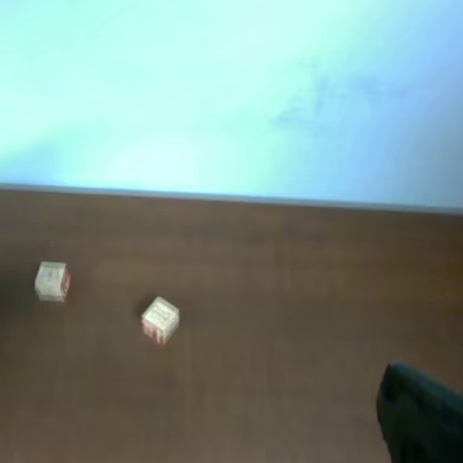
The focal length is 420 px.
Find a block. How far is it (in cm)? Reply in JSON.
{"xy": [160, 317], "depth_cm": 45.6}
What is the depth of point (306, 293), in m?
0.509
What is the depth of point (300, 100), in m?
0.476
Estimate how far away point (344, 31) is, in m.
0.409
